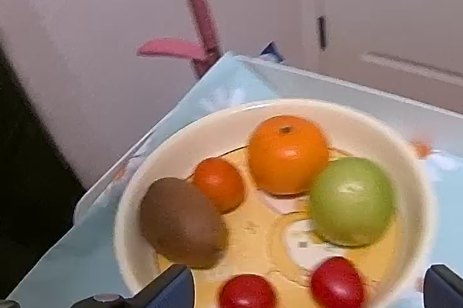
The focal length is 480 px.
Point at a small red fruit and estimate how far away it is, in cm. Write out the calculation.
Position in the image: (336, 285)
Opposite edges: (314, 299), (360, 277)
Size in the image = sqrt((360 - 314)^2 + (299 - 277)^2) = 51 px
Actual size: about 2.8 cm
Depth = focal length * actual size / size in the image = 480 * 2.8 / 51 = 26.4 cm
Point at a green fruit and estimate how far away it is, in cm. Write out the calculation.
Position in the image: (350, 197)
Opposite edges: (351, 157), (351, 246)
Size in the image = 246 - 157 = 89 px
Actual size: about 5.3 cm
Depth = focal length * actual size / size in the image = 480 * 5.3 / 89 = 28.6 cm
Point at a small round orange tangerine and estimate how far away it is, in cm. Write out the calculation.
Position in the image: (217, 177)
Opposite edges: (201, 162), (241, 203)
Size in the image = sqrt((241 - 201)^2 + (203 - 162)^2) = 57 px
Actual size: about 3.8 cm
Depth = focal length * actual size / size in the image = 480 * 3.8 / 57 = 32.0 cm
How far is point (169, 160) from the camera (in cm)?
33.5
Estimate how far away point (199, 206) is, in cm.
28.2
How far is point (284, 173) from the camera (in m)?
0.31
